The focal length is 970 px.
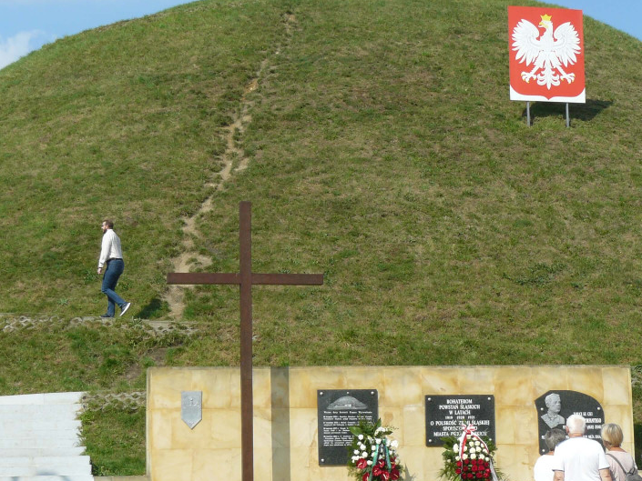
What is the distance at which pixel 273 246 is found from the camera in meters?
24.6

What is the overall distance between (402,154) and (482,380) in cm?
1734

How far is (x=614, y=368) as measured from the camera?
46.0ft

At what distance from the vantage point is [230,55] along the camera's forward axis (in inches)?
1496

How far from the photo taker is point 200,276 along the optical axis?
1216cm

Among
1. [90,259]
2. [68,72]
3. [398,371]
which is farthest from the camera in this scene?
[68,72]

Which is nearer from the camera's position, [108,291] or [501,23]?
[108,291]

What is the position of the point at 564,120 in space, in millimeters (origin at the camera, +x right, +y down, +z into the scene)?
(8407, -4153, 33520)

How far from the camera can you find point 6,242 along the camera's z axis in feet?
78.8

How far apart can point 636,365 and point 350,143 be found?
1477 centimetres

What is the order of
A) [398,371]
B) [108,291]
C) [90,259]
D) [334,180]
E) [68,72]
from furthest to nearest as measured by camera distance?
1. [68,72]
2. [334,180]
3. [90,259]
4. [108,291]
5. [398,371]

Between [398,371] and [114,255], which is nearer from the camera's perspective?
[398,371]

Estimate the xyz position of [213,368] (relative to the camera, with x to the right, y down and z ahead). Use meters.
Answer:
(-1.44, 1.72, 12.97)

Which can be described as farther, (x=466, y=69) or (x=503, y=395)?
(x=466, y=69)

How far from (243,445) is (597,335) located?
36.1 feet

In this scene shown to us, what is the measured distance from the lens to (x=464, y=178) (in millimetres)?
29119

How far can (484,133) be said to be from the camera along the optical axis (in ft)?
106

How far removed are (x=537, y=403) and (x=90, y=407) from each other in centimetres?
682

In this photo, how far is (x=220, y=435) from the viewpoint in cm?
1295

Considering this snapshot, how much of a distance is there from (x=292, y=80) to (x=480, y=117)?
722 cm

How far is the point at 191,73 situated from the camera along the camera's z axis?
36.2 m

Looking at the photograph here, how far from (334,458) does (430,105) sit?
2274 centimetres

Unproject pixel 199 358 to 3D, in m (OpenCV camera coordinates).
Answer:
(-2.28, 2.23, 18.23)
